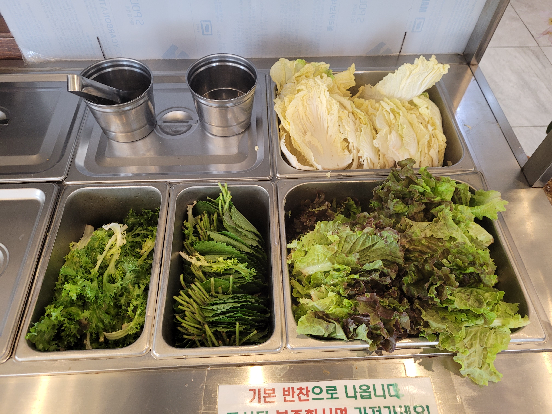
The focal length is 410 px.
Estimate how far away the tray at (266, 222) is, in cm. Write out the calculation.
Edge pixels: (214, 182), (214, 357)
Physical size ≈ 26.4 cm
Size in the image = 357 − 182 = 175 px
Depth = focal length × physical size / size in the image = 410 × 26.4 / 175 = 61.9 cm
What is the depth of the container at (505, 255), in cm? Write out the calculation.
Edge pixels: (278, 260), (551, 260)
Physical size ≈ 42.1 cm
Size in the image = 551 − 278 = 273 px
Depth = focal length × physical size / size in the image = 410 × 42.1 / 273 = 63.2 cm
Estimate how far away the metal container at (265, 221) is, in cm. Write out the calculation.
Edge pixels: (212, 183), (212, 357)
Physical size ≈ 26.3 cm
Size in the image = 357 − 183 = 174 px
Depth = focal length × physical size / size in the image = 410 × 26.3 / 174 = 62.0 cm
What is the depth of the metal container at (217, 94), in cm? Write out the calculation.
Edge pixels: (221, 53), (221, 136)
Physical size ≈ 14.1 cm
Size in the image = 136 − 53 = 83 px
Depth = focal length × physical size / size in the image = 410 × 14.1 / 83 = 69.7 cm
